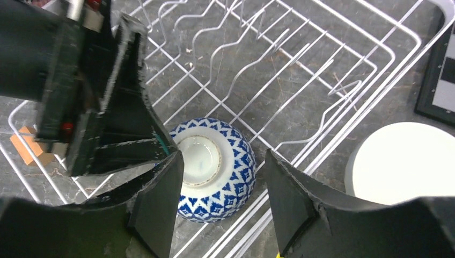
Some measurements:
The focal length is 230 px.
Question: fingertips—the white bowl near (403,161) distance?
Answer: Roughly 189 mm.

